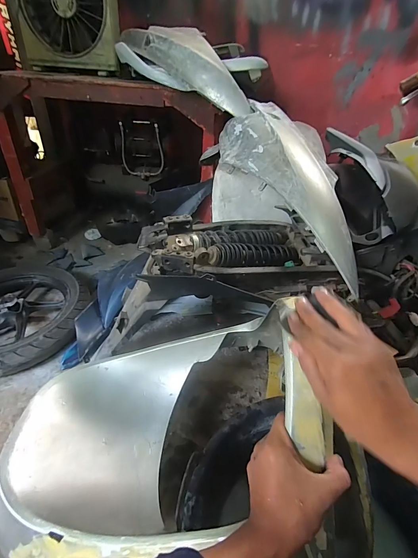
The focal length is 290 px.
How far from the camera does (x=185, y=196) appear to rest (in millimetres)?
1150

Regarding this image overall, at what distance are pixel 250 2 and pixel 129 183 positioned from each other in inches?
36.25

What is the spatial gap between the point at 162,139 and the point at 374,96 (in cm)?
97.3

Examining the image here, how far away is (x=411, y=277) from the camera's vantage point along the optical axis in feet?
2.120

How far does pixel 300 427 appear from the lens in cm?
31.7

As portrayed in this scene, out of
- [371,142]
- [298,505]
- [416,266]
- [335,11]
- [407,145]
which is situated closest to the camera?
[298,505]

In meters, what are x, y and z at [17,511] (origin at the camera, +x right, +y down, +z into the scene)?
(-0.287, 0.349, 0.442)

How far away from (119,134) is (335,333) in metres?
1.405

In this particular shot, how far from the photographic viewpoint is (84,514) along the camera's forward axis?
469 millimetres

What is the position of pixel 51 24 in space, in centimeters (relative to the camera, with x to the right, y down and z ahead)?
(-64.6, -104.6, 120.8)

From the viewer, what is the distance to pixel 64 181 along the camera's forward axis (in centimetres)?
151.1

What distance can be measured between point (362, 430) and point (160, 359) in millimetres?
494

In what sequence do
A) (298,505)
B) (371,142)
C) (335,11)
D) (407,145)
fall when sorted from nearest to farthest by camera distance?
(298,505) < (407,145) < (335,11) < (371,142)

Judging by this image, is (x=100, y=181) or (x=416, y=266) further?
(x=100, y=181)

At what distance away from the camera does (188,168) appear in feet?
4.594

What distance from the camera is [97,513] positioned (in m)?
0.474

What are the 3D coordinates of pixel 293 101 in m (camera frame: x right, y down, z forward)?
(0.394, -0.829, 1.376)

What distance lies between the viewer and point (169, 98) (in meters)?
0.957

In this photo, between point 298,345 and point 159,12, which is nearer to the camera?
point 298,345

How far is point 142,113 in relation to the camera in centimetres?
129.7

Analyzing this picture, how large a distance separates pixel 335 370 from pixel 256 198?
785 millimetres

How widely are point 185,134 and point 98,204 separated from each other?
0.607 m

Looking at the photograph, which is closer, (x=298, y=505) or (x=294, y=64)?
(x=298, y=505)
